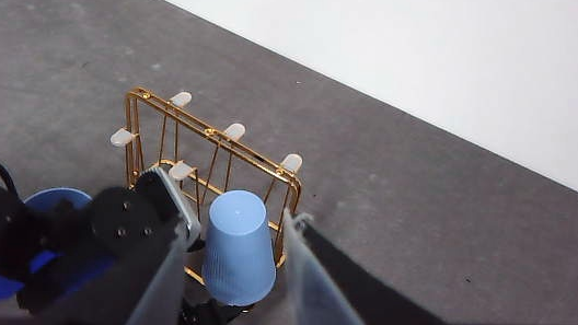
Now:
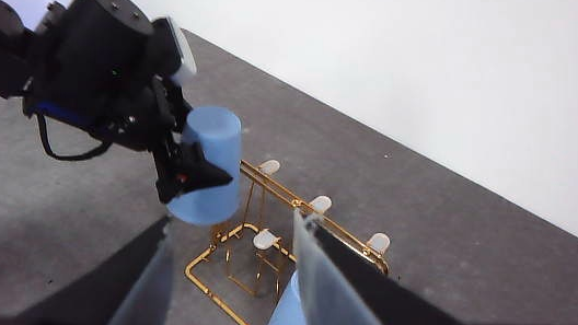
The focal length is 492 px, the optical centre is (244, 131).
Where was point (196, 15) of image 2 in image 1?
out of view
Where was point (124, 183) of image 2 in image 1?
[26, 129]
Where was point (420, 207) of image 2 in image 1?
[332, 128]
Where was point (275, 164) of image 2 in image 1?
[186, 96]
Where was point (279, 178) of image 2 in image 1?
[192, 110]
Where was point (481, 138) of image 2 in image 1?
[384, 57]
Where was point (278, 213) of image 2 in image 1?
[192, 144]
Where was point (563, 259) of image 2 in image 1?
[459, 164]
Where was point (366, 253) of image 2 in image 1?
[279, 173]
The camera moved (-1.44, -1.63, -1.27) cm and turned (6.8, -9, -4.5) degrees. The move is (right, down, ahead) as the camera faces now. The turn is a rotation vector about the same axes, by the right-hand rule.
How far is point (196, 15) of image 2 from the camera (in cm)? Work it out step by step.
Match in image 1: out of view, so can't triangulate
Depth by eye ≈ 113.6 cm
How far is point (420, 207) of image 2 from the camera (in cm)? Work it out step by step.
Match in image 1: (332, 128)
Lens distortion: small
With the camera's turn undone = (332, 128) rotated by (-6.8, 9, 4.5) degrees = (413, 198)
Parallax in y = 198 - 207 = -9 px, too small to triangulate
Depth by eye ≈ 79.6 cm
